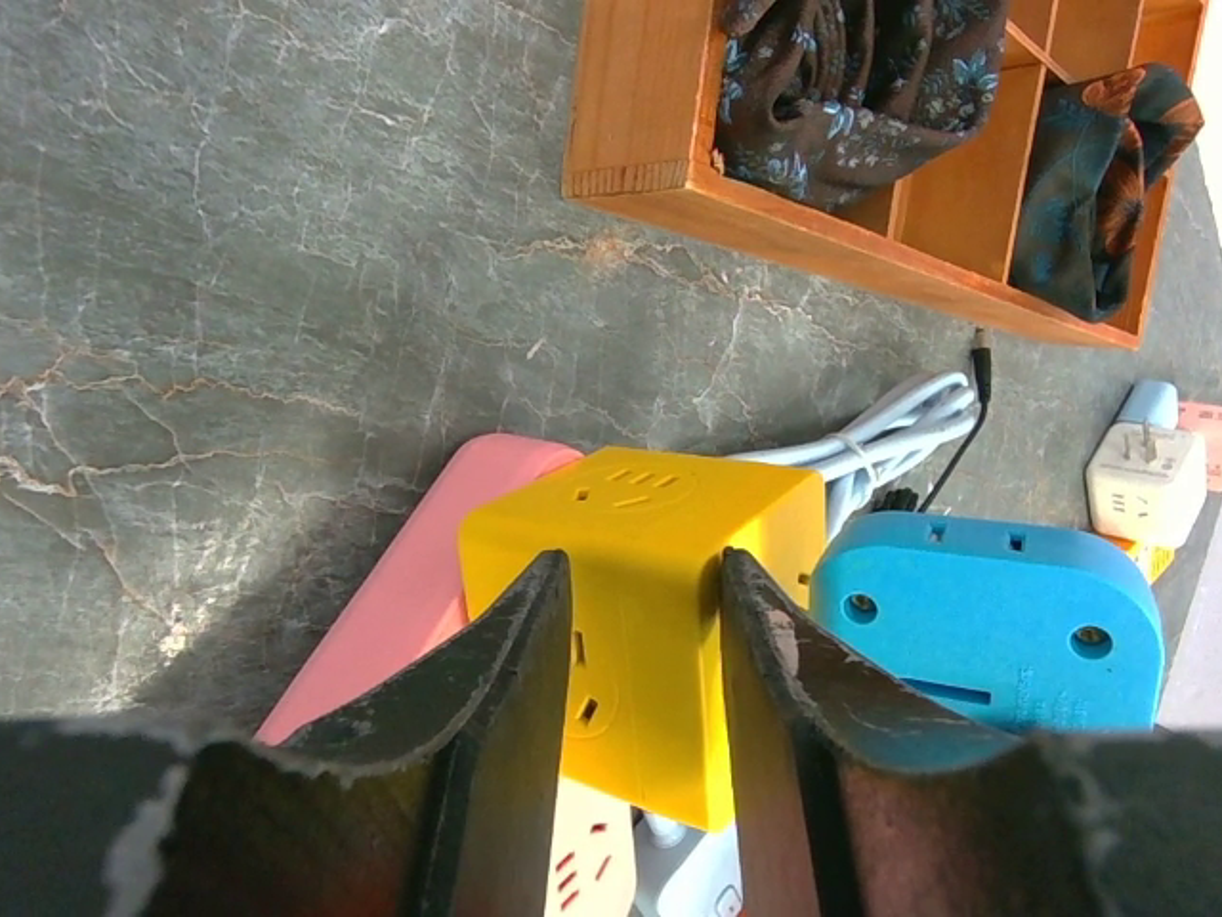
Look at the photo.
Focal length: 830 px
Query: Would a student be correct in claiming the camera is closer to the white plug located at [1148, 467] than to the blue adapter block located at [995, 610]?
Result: no
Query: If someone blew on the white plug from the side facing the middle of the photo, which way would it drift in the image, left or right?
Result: right
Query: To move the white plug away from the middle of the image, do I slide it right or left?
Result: right
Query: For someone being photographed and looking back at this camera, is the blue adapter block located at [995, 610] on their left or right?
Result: left
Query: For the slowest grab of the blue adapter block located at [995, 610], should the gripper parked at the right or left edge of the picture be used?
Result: left
